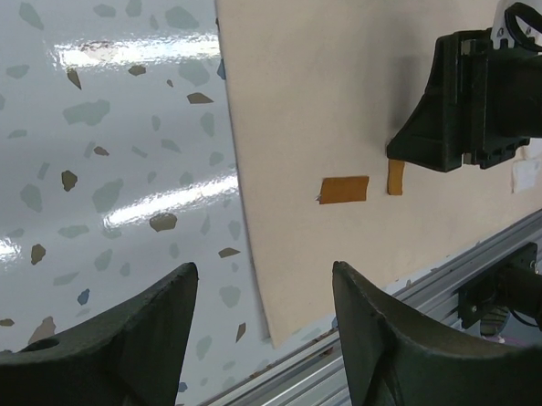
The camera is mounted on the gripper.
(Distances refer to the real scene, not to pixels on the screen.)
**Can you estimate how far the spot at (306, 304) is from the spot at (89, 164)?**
about 22.0 cm

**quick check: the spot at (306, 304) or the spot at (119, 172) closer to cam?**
the spot at (119, 172)

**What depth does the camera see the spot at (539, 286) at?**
about 46.8 cm

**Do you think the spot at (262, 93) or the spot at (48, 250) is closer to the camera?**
the spot at (48, 250)

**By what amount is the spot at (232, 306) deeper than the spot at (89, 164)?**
about 7.5 cm

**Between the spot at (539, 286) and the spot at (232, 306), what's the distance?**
about 43.7 cm

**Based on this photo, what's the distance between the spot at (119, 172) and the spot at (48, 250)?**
about 6.3 cm

